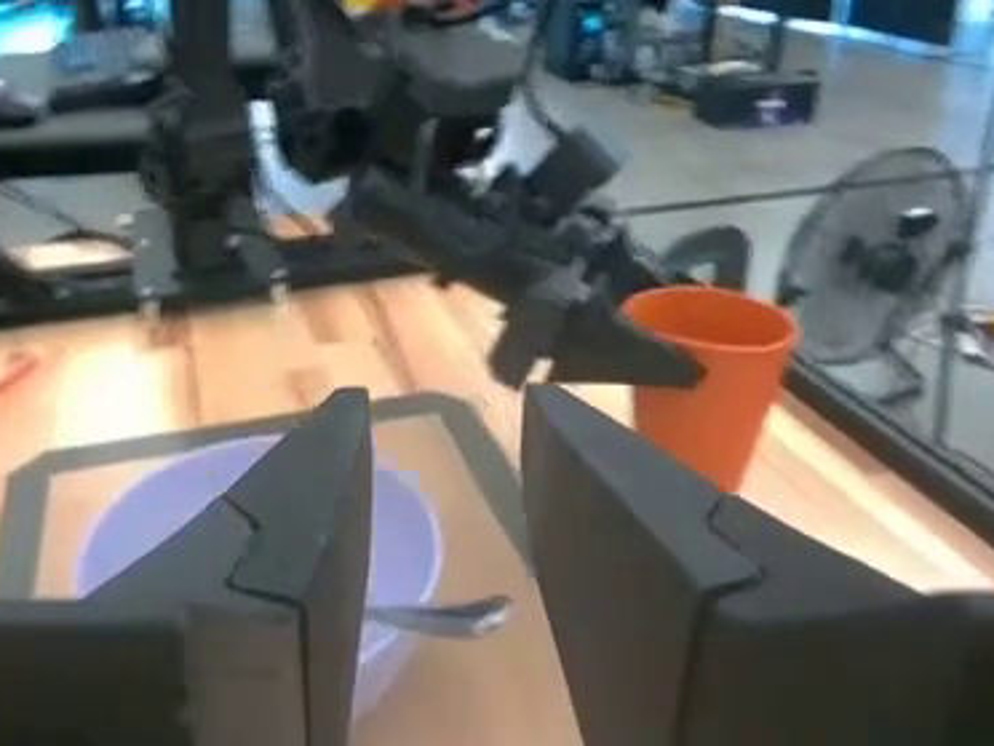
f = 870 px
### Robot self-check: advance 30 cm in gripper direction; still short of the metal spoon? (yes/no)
No.

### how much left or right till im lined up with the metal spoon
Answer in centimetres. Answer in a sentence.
Relative to the jaws, the side-to-side position of the metal spoon is 2.2 cm to the right.

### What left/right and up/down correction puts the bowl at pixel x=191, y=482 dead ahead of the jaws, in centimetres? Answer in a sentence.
Aiming the tool tip at the bowl at pixel x=191, y=482 without moving forward requires 9.6 cm to the left and 18.0 cm down.

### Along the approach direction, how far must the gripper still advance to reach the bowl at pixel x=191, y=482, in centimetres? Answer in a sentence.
Along where the gripper points, the separation between its tips and the bowl at pixel x=191, y=482 is 25.3 cm.

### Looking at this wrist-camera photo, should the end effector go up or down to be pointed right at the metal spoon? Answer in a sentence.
To point straight at the metal spoon, the robot's hand shifts in its camera picture down.

